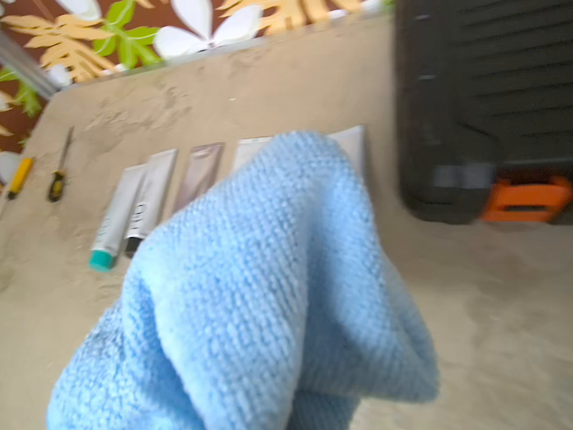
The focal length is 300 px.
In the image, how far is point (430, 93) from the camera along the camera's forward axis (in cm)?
24.8

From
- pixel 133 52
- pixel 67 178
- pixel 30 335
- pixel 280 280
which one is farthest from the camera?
pixel 133 52

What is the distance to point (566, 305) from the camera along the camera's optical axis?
249 mm

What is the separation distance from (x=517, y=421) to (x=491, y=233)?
12.5 centimetres

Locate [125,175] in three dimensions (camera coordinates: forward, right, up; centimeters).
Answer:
(43.4, -25.8, 5.9)

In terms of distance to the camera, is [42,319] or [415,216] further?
[42,319]

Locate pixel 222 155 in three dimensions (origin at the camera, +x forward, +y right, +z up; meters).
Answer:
(0.392, -0.090, 0.077)

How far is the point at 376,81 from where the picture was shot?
1.205 feet

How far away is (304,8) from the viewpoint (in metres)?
0.449

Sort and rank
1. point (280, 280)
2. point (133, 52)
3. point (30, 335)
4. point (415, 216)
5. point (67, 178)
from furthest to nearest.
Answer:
point (133, 52) → point (67, 178) → point (30, 335) → point (415, 216) → point (280, 280)

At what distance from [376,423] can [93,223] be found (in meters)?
0.429

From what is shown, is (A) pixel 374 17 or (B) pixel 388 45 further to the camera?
(A) pixel 374 17

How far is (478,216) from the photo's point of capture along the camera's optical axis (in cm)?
25.3

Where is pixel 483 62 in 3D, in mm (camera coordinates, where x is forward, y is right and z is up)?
(247, 143, 107)

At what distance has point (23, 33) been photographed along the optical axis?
0.530 meters

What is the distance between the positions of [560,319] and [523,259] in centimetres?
4.2

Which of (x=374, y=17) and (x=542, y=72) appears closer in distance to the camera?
(x=542, y=72)

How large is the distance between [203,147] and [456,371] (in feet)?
1.151

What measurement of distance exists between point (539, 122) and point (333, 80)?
222 millimetres

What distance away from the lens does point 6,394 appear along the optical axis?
0.348 meters

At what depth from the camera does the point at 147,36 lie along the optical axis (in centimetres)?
51.3

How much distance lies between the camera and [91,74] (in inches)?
24.29

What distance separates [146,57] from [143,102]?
132mm
